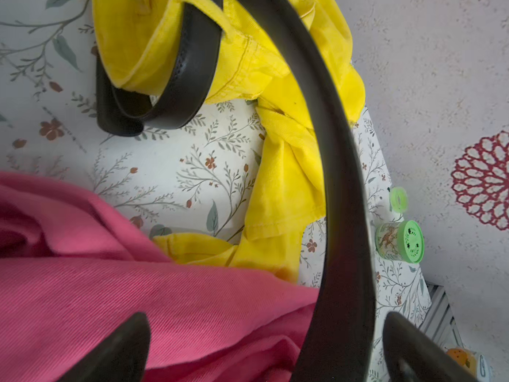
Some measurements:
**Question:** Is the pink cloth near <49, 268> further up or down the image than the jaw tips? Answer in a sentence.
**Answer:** The pink cloth near <49, 268> is further up in the image.

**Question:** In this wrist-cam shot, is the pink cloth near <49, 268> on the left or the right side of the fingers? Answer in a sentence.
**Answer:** From the hand's current position, the pink cloth near <49, 268> is to the left.

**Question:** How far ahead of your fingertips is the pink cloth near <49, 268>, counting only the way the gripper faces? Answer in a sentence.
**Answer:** The fingertips would draw level with the pink cloth near <49, 268> after a forward move of 1.7 in.

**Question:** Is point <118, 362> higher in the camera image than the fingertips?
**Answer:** No.

